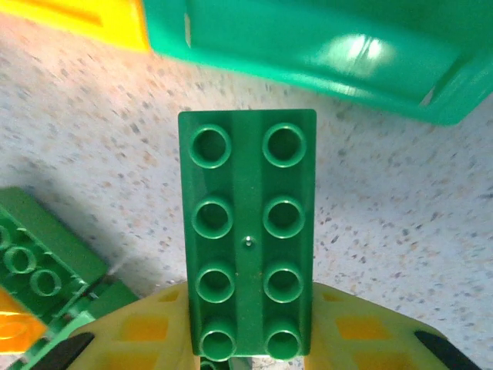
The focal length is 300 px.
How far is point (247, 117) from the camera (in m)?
0.07
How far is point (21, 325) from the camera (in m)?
0.15
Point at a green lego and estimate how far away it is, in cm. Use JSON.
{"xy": [248, 230], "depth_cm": 7.4}
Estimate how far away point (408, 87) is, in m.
0.11
